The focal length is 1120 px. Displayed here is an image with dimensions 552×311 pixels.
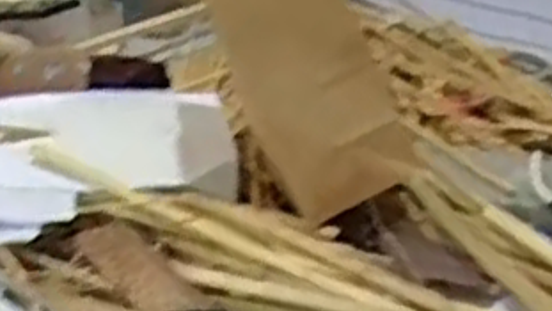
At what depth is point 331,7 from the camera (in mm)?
853

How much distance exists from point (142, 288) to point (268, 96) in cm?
18.7

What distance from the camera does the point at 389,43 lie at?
144.2cm

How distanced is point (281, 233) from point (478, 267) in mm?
154

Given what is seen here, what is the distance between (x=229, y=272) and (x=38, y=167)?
20.2 cm

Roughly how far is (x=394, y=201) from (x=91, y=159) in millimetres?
269

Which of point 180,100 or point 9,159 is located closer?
point 9,159

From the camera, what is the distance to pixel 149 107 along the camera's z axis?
1.084 meters

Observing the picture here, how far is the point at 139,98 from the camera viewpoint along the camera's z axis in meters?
1.101

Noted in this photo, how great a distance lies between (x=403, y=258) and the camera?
85.2 cm

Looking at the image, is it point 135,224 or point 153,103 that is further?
point 153,103

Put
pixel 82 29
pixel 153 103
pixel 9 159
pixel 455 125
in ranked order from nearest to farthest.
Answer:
pixel 9 159 → pixel 153 103 → pixel 455 125 → pixel 82 29

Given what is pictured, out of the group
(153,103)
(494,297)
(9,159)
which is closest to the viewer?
(494,297)

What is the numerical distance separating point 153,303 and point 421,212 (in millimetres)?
277

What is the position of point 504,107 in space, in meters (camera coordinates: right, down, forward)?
(0.244, -0.052, 1.224)

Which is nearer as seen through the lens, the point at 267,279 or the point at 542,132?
the point at 267,279

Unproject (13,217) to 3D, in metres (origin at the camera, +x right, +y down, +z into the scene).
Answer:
(-0.205, 0.049, 0.861)

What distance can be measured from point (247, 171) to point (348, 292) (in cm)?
23.5

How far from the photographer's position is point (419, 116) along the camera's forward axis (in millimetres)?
1237

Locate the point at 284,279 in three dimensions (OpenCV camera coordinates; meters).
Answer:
(0.006, 0.093, 0.840)

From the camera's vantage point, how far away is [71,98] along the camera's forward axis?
3.588 ft

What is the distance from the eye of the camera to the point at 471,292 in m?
0.840

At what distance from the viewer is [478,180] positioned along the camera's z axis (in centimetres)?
102.2
